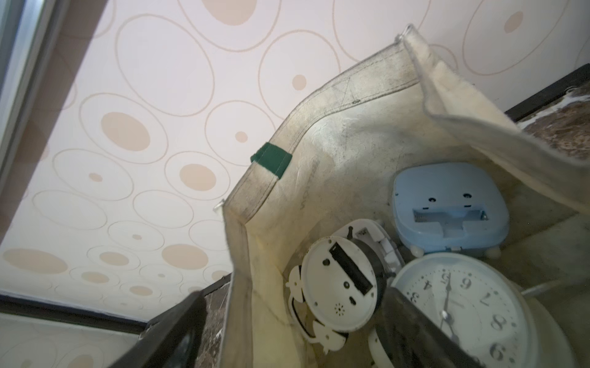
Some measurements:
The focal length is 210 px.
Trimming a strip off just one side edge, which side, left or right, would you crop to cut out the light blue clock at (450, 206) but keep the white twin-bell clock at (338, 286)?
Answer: right
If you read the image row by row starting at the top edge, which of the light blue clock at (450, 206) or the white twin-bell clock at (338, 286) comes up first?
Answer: the light blue clock
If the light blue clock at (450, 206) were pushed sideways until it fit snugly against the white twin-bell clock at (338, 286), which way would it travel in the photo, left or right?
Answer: left
